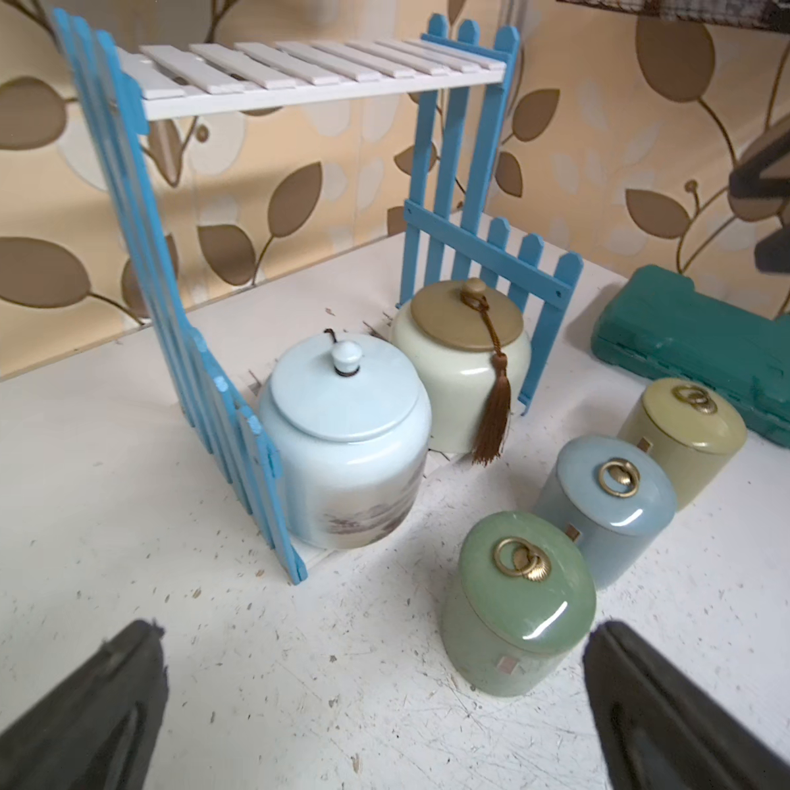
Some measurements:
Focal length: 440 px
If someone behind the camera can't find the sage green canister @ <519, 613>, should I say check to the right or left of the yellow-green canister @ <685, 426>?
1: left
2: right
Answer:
1
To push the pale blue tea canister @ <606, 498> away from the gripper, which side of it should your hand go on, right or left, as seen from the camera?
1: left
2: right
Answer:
1
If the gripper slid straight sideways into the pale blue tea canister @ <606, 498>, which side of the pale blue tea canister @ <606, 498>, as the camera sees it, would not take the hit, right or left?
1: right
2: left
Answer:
1
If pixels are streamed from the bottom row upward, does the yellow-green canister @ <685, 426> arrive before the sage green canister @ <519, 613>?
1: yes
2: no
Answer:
2
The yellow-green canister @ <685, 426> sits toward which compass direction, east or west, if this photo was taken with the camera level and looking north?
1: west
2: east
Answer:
2
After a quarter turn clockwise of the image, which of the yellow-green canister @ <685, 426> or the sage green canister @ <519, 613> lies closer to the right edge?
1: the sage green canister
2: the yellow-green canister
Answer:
2
